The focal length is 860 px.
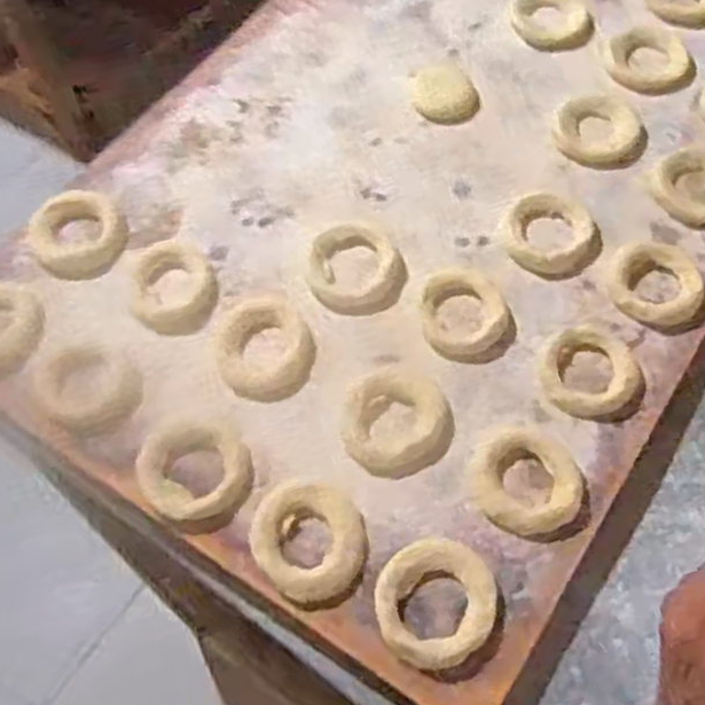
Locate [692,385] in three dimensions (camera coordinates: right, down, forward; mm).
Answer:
(220, 22, 545)

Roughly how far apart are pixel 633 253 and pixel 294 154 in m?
0.254

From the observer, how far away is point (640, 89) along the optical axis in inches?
25.29

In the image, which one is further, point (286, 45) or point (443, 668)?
point (286, 45)

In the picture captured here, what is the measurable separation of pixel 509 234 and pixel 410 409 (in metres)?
0.150

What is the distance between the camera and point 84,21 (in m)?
1.886

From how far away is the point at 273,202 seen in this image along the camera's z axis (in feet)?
2.012

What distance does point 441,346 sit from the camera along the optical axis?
1.796 ft

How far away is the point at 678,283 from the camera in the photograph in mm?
559

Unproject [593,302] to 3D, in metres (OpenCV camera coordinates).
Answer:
(0.157, -0.033, 0.553)

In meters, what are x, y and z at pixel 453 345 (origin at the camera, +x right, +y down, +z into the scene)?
(0.064, -0.005, 0.544)

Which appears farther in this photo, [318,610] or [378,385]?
[378,385]

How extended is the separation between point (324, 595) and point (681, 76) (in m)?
0.462

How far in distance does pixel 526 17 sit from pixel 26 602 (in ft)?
4.411

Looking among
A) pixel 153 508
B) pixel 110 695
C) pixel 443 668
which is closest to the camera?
pixel 443 668

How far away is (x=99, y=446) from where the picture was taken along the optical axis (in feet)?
1.781

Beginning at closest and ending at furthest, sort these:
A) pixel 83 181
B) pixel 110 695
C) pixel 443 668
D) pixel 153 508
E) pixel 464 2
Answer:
pixel 443 668 → pixel 153 508 → pixel 83 181 → pixel 464 2 → pixel 110 695

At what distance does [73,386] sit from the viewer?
0.549m

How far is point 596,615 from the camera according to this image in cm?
48.6

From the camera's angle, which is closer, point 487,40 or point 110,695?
point 487,40

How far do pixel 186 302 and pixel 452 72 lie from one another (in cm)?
26.6

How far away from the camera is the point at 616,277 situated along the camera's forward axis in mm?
558

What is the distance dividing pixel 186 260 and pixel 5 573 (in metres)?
1.191
